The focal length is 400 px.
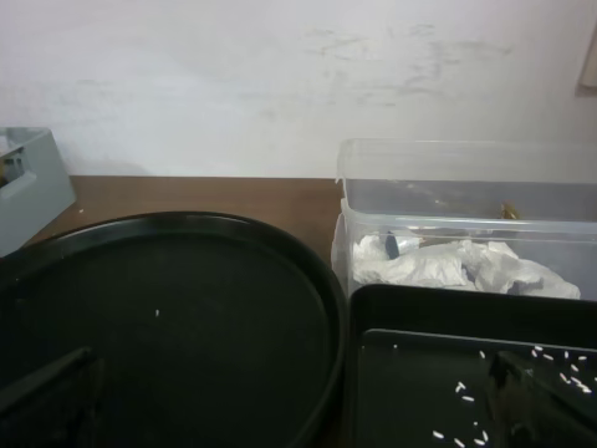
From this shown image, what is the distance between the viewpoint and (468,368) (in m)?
0.298

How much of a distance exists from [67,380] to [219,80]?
0.538 m

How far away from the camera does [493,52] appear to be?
52.2 cm

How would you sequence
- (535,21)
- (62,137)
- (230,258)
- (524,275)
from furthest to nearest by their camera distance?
1. (62,137)
2. (535,21)
3. (230,258)
4. (524,275)

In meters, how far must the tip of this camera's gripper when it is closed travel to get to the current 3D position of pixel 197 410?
0.211

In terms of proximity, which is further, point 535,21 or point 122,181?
point 122,181

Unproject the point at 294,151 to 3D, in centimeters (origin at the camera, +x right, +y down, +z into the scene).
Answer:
(-0.7, -10.9, 60.6)

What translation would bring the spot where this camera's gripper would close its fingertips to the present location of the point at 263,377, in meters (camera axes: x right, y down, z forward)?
(-0.024, 0.077, 0.199)

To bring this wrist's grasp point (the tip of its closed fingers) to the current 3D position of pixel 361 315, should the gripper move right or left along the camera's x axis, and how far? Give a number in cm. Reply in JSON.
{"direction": "right", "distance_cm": 5.3}

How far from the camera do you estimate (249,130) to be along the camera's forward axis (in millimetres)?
594

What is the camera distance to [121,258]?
430 mm

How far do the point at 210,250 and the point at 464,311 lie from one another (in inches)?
10.22

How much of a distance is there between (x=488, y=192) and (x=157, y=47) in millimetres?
465

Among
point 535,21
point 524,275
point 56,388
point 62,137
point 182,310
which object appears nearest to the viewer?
point 56,388

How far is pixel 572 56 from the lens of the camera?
51.7 cm

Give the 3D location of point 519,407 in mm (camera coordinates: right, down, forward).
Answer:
(45, 37, 82)

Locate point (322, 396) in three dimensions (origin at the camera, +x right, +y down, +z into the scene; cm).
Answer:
(1.5, 10.9, 25.5)

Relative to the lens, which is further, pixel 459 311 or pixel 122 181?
pixel 122 181

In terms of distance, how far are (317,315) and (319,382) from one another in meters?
0.071

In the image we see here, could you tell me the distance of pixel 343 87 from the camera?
55.6 centimetres

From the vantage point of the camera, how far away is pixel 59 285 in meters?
0.391

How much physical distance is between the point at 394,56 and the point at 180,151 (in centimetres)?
33.7

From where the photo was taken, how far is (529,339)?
0.319 metres

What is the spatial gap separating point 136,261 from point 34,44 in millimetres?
374

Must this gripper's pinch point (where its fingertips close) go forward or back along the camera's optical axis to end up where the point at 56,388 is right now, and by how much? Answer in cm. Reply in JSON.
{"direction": "back", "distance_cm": 1.8}

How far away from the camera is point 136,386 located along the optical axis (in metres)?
0.289

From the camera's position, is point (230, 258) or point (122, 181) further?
point (122, 181)
